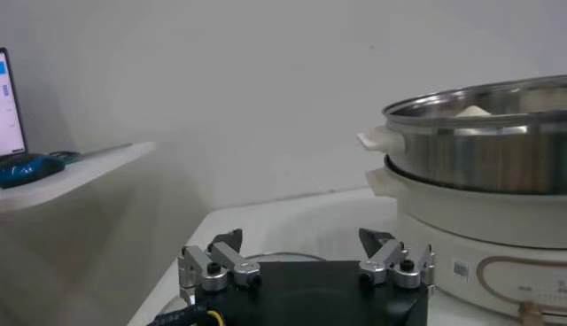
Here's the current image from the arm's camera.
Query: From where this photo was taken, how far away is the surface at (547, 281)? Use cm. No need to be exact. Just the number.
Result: 26
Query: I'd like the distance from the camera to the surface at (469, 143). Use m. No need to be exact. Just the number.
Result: 0.26
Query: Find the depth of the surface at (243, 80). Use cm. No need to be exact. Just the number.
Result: 67
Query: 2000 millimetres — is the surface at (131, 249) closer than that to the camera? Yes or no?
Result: yes
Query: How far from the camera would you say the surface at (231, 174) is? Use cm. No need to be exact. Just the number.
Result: 73
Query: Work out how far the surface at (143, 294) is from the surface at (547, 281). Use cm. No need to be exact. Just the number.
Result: 91
